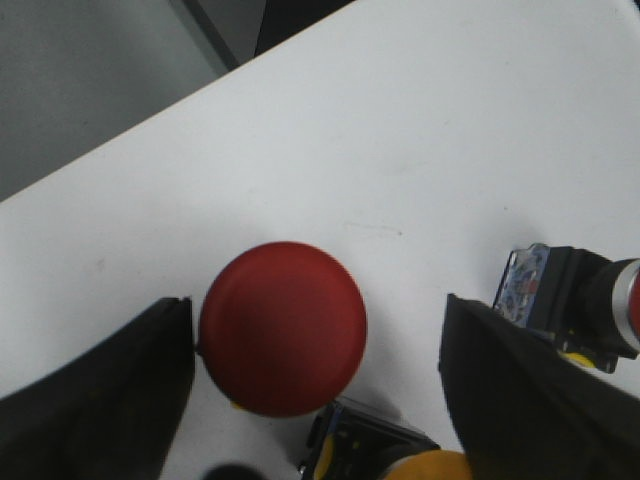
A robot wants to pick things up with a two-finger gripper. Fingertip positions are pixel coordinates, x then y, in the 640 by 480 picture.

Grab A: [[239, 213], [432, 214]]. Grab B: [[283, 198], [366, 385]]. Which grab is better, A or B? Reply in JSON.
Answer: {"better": "B", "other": "slips"}

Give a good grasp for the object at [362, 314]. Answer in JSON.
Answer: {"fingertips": [[214, 425], [318, 222]]}

